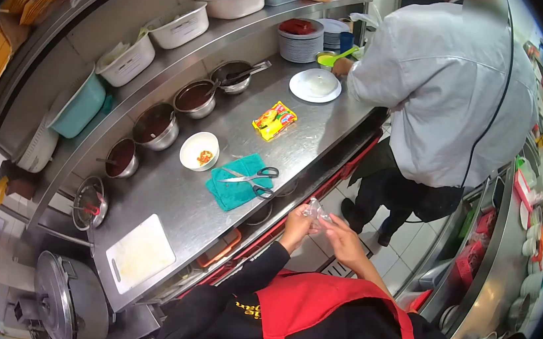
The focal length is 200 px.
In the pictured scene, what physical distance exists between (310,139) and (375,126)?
621 mm

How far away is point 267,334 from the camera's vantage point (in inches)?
6.64

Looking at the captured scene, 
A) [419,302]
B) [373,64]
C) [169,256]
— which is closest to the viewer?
[373,64]

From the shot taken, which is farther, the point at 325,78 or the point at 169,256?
the point at 325,78

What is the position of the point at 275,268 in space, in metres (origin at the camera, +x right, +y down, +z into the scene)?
(0.010, 0.222, 0.419)

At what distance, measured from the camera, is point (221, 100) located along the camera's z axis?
851 mm

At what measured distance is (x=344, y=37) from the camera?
87.6 centimetres

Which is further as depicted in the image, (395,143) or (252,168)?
(252,168)

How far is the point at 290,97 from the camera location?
81.6cm

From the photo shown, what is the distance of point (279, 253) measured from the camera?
1.368ft

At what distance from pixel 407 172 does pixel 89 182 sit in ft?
3.771

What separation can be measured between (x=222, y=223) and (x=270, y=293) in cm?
39.9

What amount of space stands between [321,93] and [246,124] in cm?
33.2

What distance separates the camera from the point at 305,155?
68.3cm

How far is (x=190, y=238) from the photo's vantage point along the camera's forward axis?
599mm

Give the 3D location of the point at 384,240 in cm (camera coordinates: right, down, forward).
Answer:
(76.6, 47.0, 116.1)

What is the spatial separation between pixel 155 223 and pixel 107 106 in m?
0.434

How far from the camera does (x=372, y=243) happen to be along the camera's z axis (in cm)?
121.4

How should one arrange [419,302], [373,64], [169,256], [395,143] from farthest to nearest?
[419,302], [169,256], [395,143], [373,64]

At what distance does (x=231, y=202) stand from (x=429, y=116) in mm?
573

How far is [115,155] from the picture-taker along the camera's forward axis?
694mm

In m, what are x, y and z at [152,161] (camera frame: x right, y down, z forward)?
(-0.505, -0.037, 0.761)

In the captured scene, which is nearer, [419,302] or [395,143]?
[395,143]
